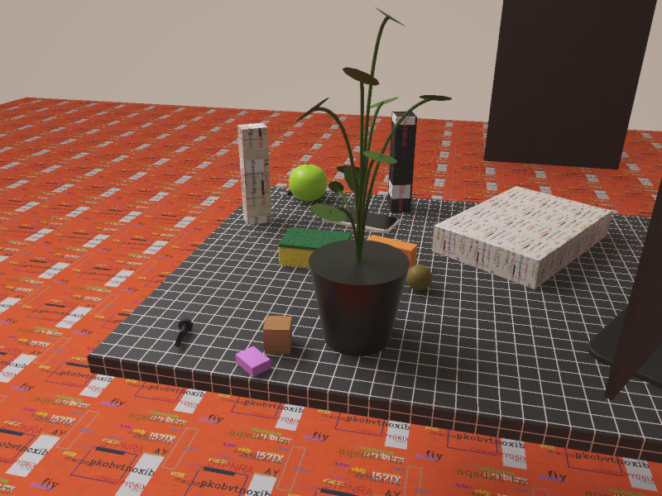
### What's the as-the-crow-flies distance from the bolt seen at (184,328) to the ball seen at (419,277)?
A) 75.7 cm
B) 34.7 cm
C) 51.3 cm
B

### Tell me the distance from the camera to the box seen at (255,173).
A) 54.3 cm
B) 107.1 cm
B

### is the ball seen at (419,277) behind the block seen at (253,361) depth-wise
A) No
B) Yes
B

